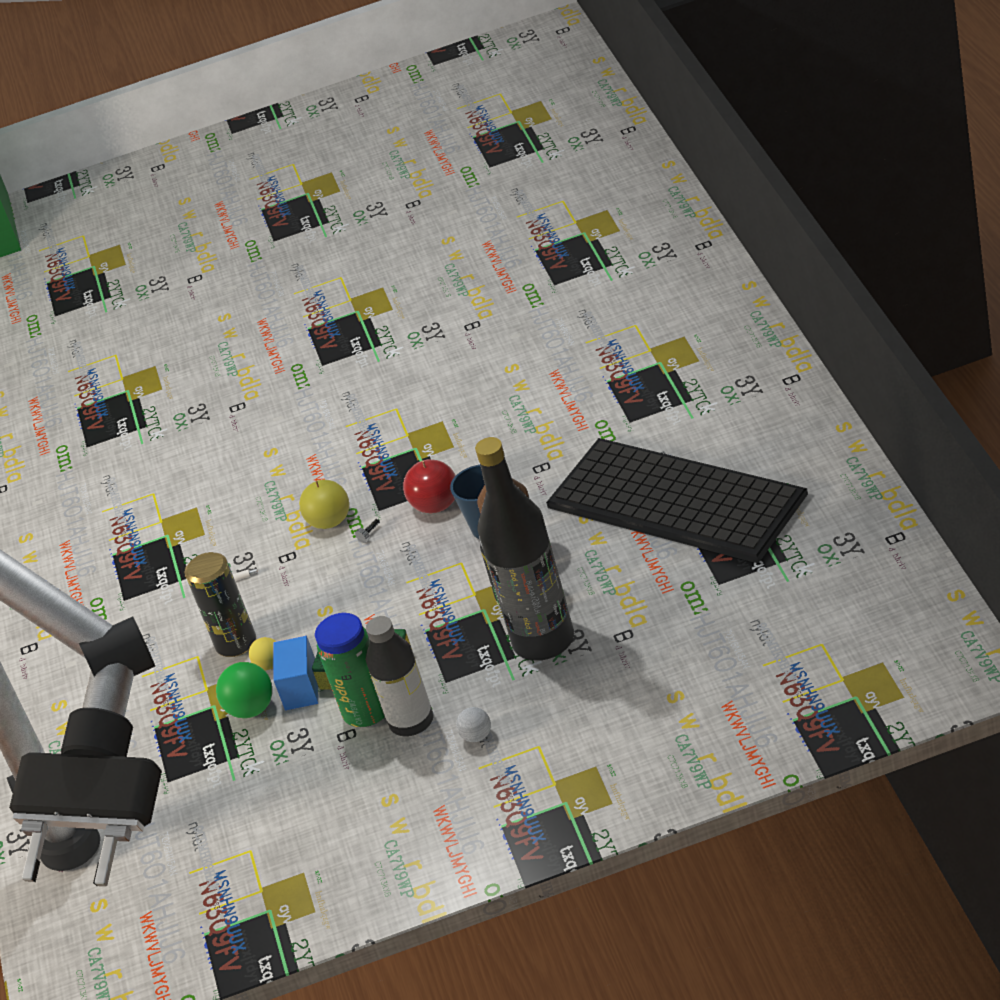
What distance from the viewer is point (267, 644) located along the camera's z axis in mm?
2940

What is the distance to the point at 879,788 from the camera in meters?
3.71

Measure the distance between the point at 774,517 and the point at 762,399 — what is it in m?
0.25

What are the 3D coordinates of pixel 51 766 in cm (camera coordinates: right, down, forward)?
(-43.4, 25.8, 236.9)

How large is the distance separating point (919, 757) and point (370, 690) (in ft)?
2.06

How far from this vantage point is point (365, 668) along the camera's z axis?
2795 millimetres

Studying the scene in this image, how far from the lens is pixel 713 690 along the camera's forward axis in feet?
9.11

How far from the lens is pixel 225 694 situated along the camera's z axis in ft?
9.41

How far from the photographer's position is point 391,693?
2781 mm

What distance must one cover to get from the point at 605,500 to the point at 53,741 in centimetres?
73.4

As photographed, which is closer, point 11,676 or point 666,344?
point 11,676

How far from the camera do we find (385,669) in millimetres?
2757

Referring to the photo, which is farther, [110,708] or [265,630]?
[265,630]

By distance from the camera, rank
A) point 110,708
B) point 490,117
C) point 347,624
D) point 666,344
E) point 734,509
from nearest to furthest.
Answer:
point 110,708
point 347,624
point 734,509
point 666,344
point 490,117

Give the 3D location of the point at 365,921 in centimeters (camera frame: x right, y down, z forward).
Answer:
(-14.4, 45.3, 263.0)

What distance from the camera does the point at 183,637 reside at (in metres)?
3.04

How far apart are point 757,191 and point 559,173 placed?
0.51m
